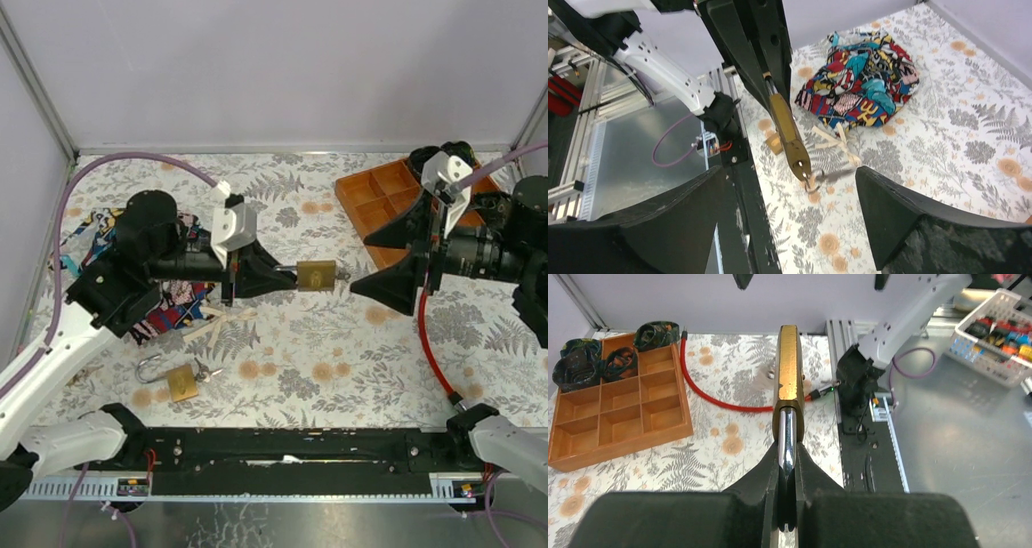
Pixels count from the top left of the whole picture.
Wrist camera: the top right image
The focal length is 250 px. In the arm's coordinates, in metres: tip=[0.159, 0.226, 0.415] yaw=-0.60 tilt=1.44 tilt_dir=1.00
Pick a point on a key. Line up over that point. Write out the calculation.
Key: pixel (804, 170)
Spot straight below the gripper: (835, 256)
Offset right in the image ≈ 0.001 m
Offset up in the image ≈ 0.021 m
Image right, in the arm's axes = (cos(yaw), sin(yaw)) = (cos(-0.60), sin(-0.60)) = (0.825, -0.565)
Image up, in the arm's axes = (-sin(yaw), cos(yaw)) = (0.565, 0.825)
Move = offset right × image right + offset up × image up = 0.001 × (0.825, -0.565) + 0.021 × (0.565, 0.825) = (0.013, 0.017) m
Target = tip + move = (0.159, 0.226) + (0.013, 0.017) = (0.172, 0.243) m
Length of the move = √(0.013² + 0.017²) = 0.021 m
Already lined up (within 0.02 m)? 0.021 ≥ 0.02, so no
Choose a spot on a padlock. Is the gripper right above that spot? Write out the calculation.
Padlock: pixel (787, 134)
Spot straight below the gripper: (835, 256)
Offset right in the image ≈ -0.005 m
Offset up in the image ≈ 0.034 m
Image right, in the arm's axes = (cos(yaw), sin(yaw)) = (cos(-0.60), sin(-0.60)) = (0.825, -0.565)
Image up, in the arm's axes = (-sin(yaw), cos(yaw)) = (0.565, 0.825)
Move = offset right × image right + offset up × image up = -0.005 × (0.825, -0.565) + 0.034 × (0.565, 0.825) = (0.015, 0.031) m
Target = tip + move = (0.159, 0.226) + (0.015, 0.031) = (0.174, 0.257) m
Length of the move = √(0.015² + 0.031²) = 0.034 m
Lined up (within 0.02 m)? 0.034 ≥ 0.02, so no
